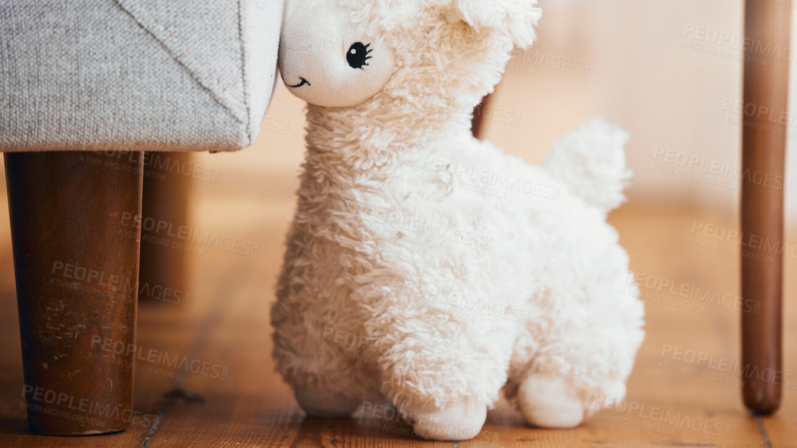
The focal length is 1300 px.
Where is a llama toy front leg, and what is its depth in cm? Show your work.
Pixel: (445, 369)
Edges: (396, 405), (512, 321)
Apparent span = √((512 - 396)² + (405 - 321)²) = 143 px
Physical span ≈ 6.7 cm
Distance = focal length · physical span / apparent span = 1300 · 6.7 / 143 = 60.9 cm
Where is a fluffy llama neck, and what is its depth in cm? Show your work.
Pixel: (374, 138)
Edges: (306, 152), (471, 115)
Apparent span = √((471 - 306)² + (152 - 115)²) = 169 px
Physical span ≈ 8.1 cm
Distance = focal length · physical span / apparent span = 1300 · 8.1 / 169 = 62.3 cm
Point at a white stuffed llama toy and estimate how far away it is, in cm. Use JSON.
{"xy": [440, 200], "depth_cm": 61.8}
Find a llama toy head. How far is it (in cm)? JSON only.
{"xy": [403, 12], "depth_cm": 61.1}
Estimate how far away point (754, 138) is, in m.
0.698
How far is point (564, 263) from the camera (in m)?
0.653
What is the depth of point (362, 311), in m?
0.618
